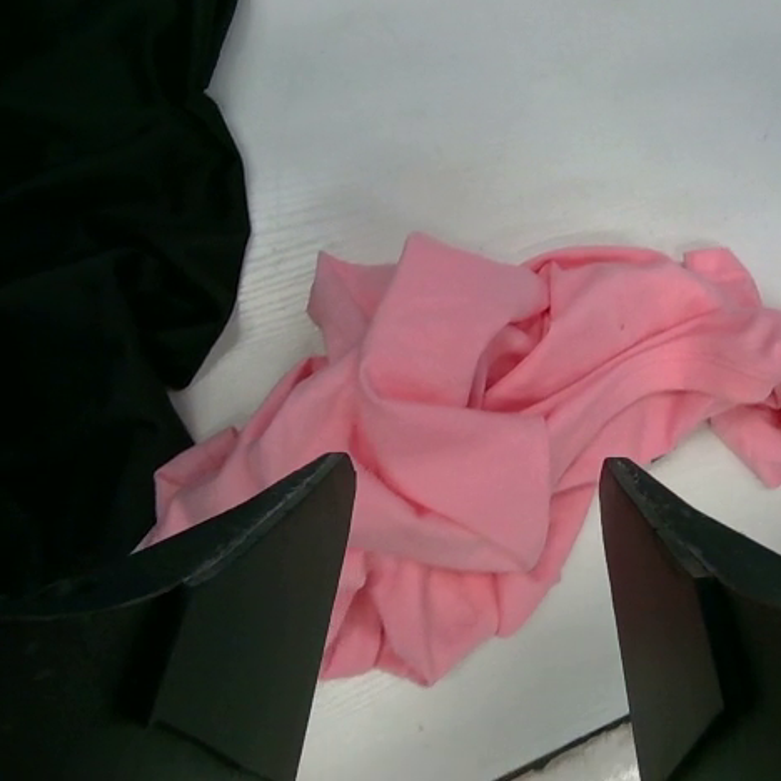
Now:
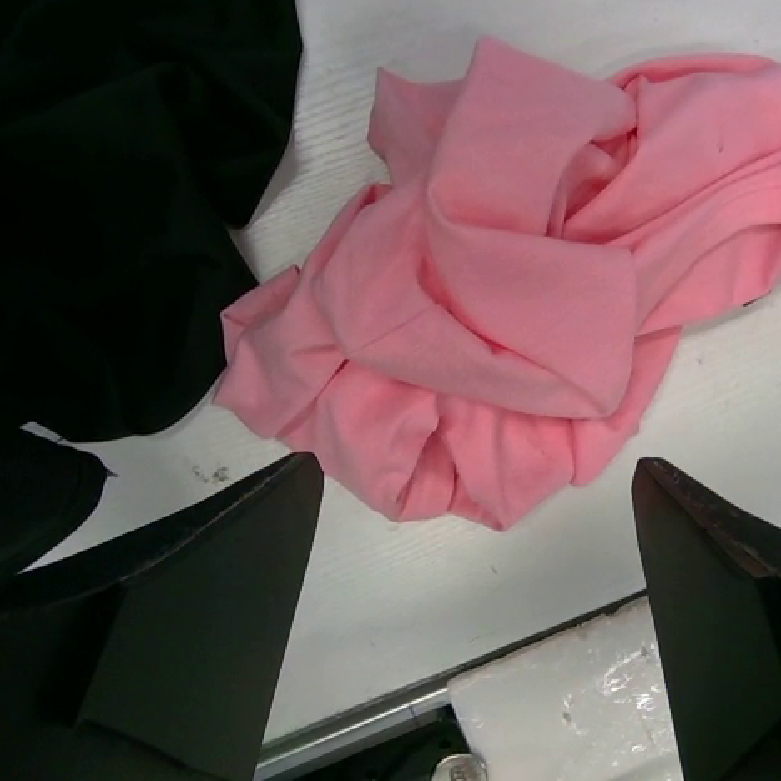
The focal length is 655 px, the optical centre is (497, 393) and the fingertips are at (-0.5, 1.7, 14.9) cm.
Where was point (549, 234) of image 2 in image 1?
[470, 405]
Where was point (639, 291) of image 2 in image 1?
[553, 454]
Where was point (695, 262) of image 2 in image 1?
[604, 425]
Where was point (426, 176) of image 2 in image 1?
[358, 354]
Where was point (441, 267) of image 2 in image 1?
[371, 437]
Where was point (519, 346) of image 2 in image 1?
[443, 508]
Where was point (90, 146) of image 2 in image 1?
[42, 320]
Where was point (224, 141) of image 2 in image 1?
[171, 313]
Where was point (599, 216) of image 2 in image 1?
[516, 386]
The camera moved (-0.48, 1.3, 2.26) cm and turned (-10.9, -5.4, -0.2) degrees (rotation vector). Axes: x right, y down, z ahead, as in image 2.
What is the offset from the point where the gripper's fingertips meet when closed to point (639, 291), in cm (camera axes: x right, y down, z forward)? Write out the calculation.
Match in image 1: (553, 454)
Lens distortion: small
Corrected for the turn = (553, 454) rotated by (10.9, 5.4, 0.2) degrees = (616, 329)
Shift in y = 329 - 291 = 38 px
Pixels from centre = 329 - 393 = -64 px
Depth = (focal length · move down - pixels from centre · move ahead) / shift = (655 · 1.3 - (-64) · 2.26) / 38 = (851.5 - (-144.64)) / 38 = 996.14 / 38 = 26.2 cm
Right of the camera = (x - centre x) · depth / focal length = (639 - 497) · 26.2 / 655 = 5.7 cm
Down from the camera = (y - centre y) · depth / focal length = (291 - 393) · 26.2 / 655 = -4.1 cm
Offset = (right, down, depth) - fingertips = (5.7, -4.1, 26.2) - (-0.5, 1.7, 14.9) = (6.2, -5.8, 11.3) cm
If I closed now, would that point be between the fingertips? no
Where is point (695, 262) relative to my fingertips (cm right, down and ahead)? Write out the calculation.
Match in image 1: (604, 425)
Lens distortion: small
Corrected for the turn = (604, 425) rotated by (10.9, 5.4, 0.2) degrees = (670, 300)
Shift in y = 300 - 262 = 38 px
Pixels from centre = 300 - 393 = -93 px
Depth = (focal length · move down - pixels from centre · move ahead) / shift = (655 · 1.3 - (-93) · 2.26) / 38 = (851.5 - (-210.18)) / 38 = 1061.68 / 38 = 27.9 cm
Right of the camera = (x - centre x) · depth / focal length = (695 - 497) · 27.9 / 655 = 8.4 cm
Down from the camera = (y - centre y) · depth / focal length = (262 - 393) · 27.9 / 655 = -5.6 cm
Offset = (right, down, depth) - fingertips = (8.4, -5.6, 27.9) - (-0.5, 1.7, 14.9) = (8.9, -7.3, 13.0) cm
If I closed now, would that point be between the fingertips? no
